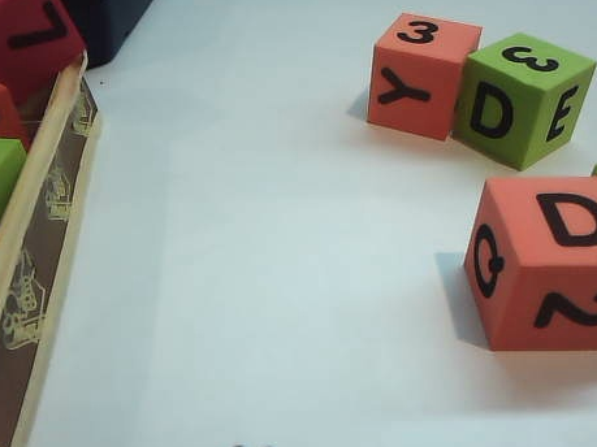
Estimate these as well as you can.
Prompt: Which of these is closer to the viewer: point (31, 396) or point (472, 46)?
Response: point (31, 396)

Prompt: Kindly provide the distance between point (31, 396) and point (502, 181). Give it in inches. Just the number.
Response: 8.0

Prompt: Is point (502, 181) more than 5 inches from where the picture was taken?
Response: Yes.

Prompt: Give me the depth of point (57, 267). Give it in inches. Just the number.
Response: 10.6

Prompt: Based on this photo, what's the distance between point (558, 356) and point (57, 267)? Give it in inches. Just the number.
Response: 8.6

